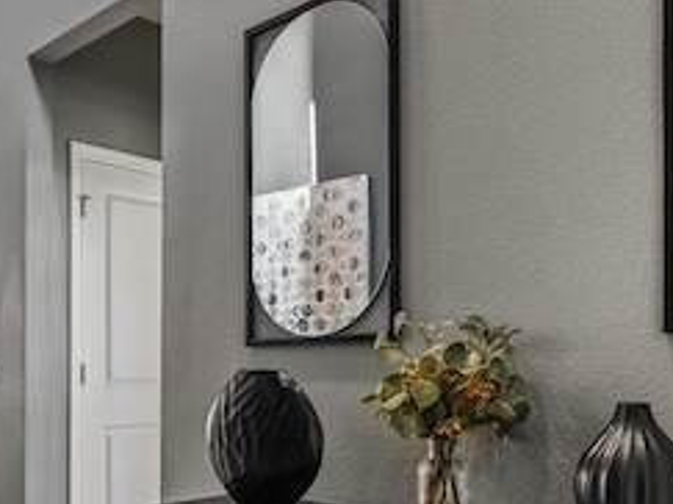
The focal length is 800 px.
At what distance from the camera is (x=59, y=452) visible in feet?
10.3

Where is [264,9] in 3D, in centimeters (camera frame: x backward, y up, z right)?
(-239, 68, -22)

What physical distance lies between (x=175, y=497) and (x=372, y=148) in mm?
1283

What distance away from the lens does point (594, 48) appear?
1.77 m

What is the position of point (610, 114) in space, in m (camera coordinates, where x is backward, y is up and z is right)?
(-1.73, 0.25, 0.52)

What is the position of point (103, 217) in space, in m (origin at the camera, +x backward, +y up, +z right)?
(-3.51, 0.15, -1.05)

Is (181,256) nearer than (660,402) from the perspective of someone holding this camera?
No

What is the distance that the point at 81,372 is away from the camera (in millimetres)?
3290

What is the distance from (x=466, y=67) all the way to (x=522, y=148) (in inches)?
9.5

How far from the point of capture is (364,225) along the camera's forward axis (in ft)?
6.79

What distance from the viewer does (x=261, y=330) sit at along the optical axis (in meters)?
2.28

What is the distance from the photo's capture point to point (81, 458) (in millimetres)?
3233

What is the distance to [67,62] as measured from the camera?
3.40 m

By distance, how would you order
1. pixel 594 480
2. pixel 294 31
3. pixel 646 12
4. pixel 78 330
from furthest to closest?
pixel 78 330, pixel 294 31, pixel 646 12, pixel 594 480

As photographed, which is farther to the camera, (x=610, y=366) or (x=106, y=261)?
(x=106, y=261)

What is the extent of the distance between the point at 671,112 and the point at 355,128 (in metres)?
0.73

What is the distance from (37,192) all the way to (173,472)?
1366 mm

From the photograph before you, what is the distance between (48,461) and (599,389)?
2299 millimetres

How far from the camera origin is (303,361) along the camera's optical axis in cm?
218

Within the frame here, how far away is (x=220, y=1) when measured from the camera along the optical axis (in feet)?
8.24

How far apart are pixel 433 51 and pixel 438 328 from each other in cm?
65

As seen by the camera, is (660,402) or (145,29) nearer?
(660,402)

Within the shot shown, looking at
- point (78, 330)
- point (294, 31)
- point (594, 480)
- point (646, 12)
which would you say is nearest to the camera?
point (594, 480)
